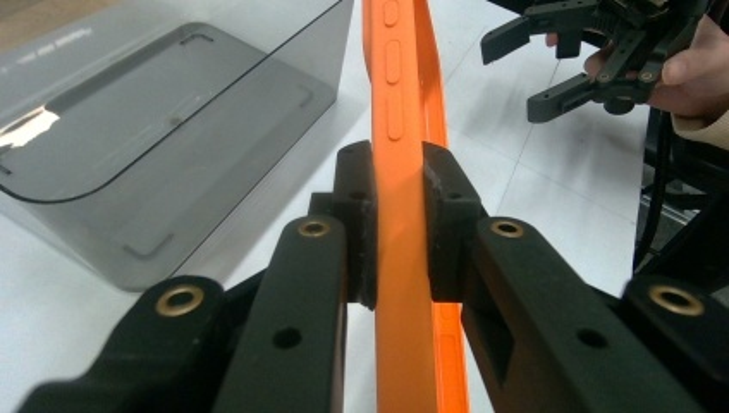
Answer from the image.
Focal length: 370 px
Depth-wise, the surface at (47, 214) or the surface at (177, 265): which comes first?
Answer:
The surface at (47, 214).
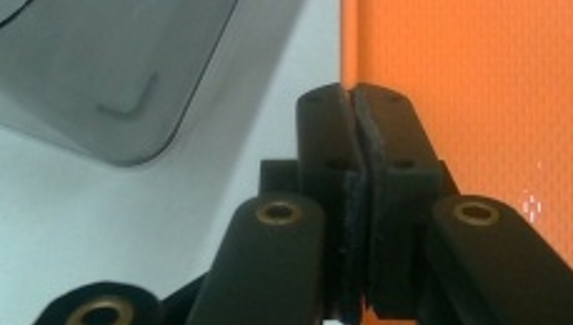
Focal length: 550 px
Depth-wise, the surface at (544, 298) or the surface at (531, 206): which comes first?
Answer:
The surface at (544, 298).
